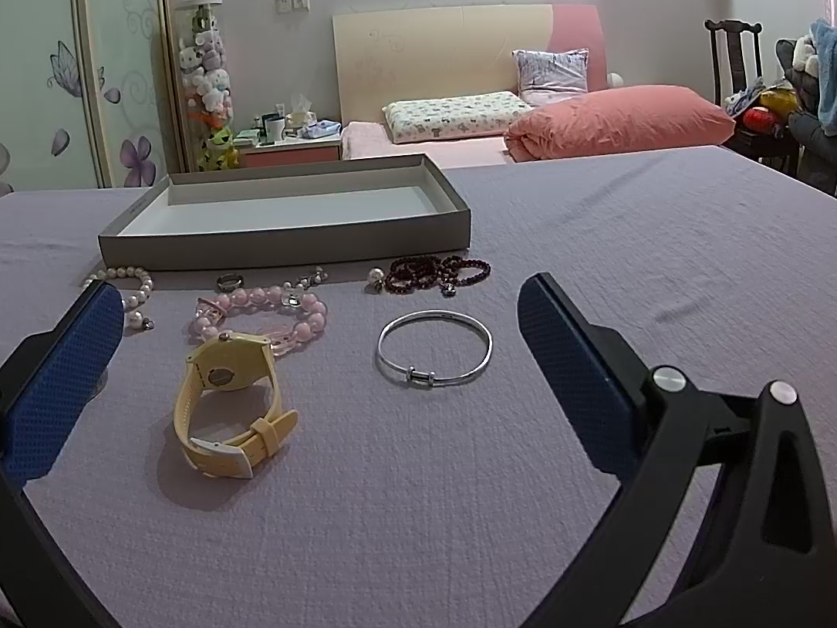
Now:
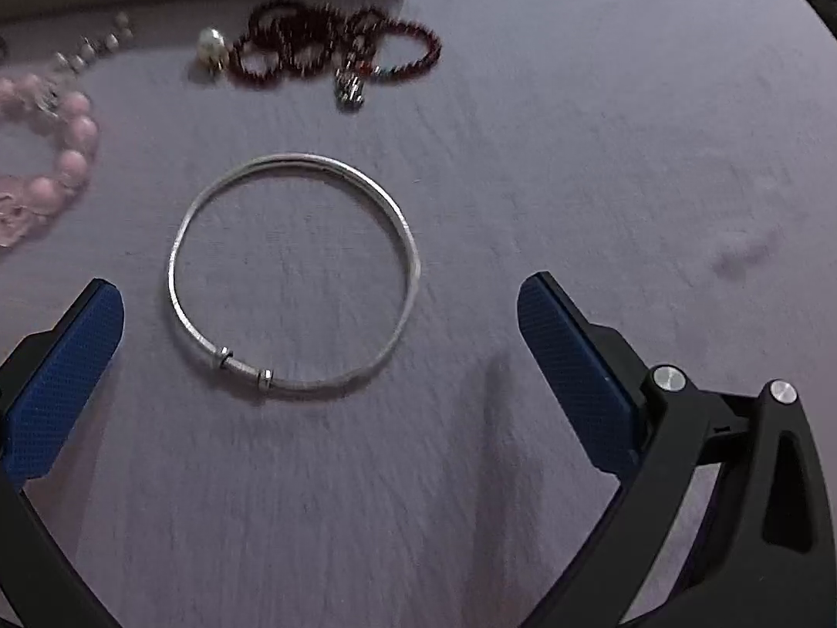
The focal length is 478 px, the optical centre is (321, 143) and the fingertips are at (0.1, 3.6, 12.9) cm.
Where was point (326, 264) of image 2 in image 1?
[451, 345]
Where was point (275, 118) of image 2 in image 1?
[414, 302]
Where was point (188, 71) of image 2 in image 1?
[364, 288]
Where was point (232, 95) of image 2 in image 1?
[390, 296]
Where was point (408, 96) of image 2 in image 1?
[477, 289]
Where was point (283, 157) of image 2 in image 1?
[423, 312]
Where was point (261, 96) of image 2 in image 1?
[404, 296]
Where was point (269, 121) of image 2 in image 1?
[411, 303]
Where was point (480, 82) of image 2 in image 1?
[513, 278]
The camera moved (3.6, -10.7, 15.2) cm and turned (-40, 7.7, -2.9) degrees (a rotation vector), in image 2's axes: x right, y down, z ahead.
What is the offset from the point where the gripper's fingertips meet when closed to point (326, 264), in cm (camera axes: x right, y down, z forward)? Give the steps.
Match in image 1: (451, 345)
Lens distortion: too large to triangulate
Estimated depth ≈ 12.9 cm
Right of the camera = (x - centre x) · depth / focal length = (326 - 321) · 12.9 / 478 = 0.1 cm
Down from the camera = (y - centre y) · depth / focal length = (264 - 143) · 12.9 / 478 = 3.3 cm
Offset = (right, down, depth) - fingertips = (0.1, 3.3, 12.9) - (0.1, 3.6, 12.9) = (0.0, -0.3, 0.0) cm
Between the fingers? yes
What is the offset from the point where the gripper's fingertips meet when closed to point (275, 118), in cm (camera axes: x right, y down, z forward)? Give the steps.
Match in image 1: (414, 302)
Lens distortion: too large to triangulate
Estimated depth ≈ 16.1 cm
Right of the camera = (x - centre x) · depth / focal length = (275 - 321) · 16.1 / 478 = -1.5 cm
Down from the camera = (y - centre y) · depth / focal length = (118 - 143) · 16.1 / 478 = -0.8 cm
Offset = (right, down, depth) - fingertips = (-1.5, -0.8, 16.1) - (0.1, 3.6, 12.9) = (-1.6, -4.4, 3.2) cm
Between the fingers? no
